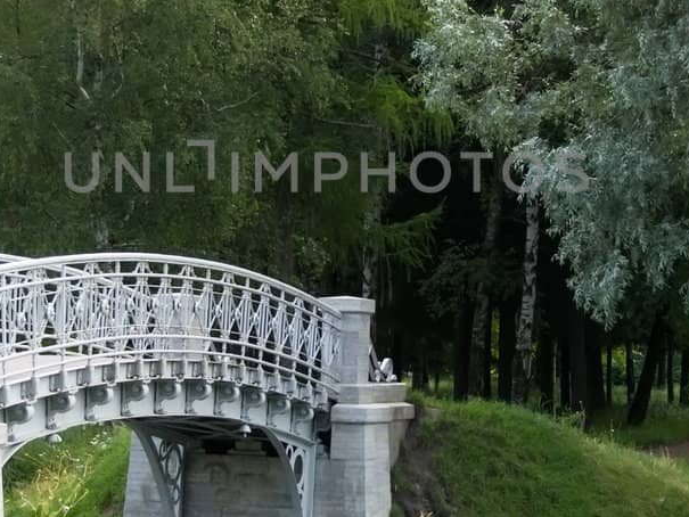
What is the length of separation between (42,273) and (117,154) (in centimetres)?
588

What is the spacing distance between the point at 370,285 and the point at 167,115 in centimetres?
616

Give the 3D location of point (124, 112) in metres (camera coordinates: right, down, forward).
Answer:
(-2.65, -1.76, 19.44)

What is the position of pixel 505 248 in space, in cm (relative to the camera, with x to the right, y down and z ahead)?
(251, -16, 2541)

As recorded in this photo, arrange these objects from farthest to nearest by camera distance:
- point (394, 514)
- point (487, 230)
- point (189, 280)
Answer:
point (487, 230)
point (394, 514)
point (189, 280)

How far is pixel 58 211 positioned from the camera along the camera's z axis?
19.3 metres

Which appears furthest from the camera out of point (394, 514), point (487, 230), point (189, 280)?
point (487, 230)

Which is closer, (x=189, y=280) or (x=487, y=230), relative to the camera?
(x=189, y=280)

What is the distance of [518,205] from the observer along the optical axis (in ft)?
82.2

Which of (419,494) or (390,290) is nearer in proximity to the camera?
(419,494)

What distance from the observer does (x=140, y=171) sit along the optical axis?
1970 cm

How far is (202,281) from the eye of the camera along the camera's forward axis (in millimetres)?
15740

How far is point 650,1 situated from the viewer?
16827 millimetres

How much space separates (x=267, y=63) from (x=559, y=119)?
388 cm

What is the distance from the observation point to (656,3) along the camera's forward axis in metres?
16.7

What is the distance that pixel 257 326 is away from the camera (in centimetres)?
1671

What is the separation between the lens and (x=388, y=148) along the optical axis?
2277 cm

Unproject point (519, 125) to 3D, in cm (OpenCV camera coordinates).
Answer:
(202, -153, 1869)

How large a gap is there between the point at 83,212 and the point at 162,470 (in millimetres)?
3419

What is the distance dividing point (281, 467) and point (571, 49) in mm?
5753

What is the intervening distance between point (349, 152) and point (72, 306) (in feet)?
30.8

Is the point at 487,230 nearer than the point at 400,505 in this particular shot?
No

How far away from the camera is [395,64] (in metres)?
22.7
